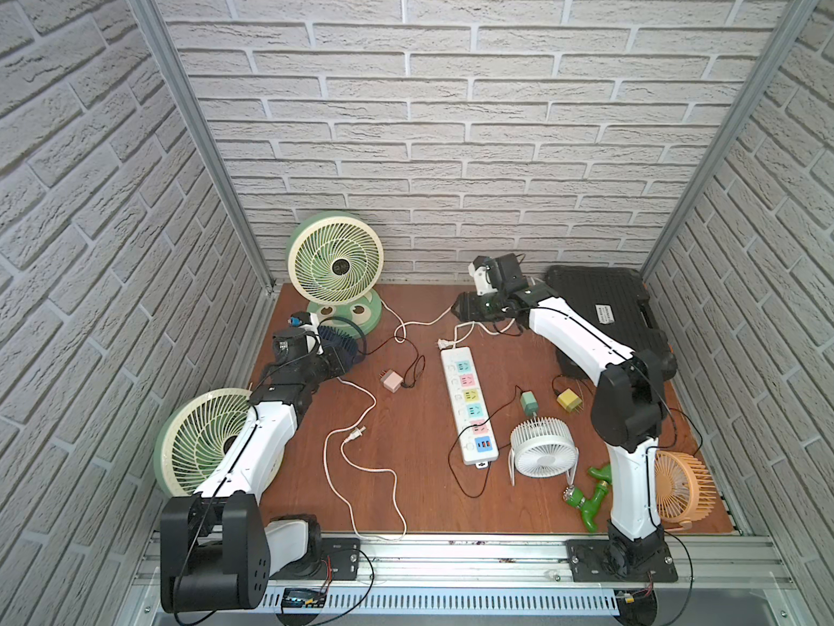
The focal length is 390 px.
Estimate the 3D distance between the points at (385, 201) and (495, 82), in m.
0.388
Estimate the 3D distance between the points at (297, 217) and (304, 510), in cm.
74.4
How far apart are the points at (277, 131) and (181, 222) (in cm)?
29.8
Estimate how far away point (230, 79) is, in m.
0.818
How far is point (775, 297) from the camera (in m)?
0.767
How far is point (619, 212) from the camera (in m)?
1.070
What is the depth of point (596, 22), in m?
0.738
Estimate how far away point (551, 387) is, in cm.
99.8
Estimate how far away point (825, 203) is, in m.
0.669
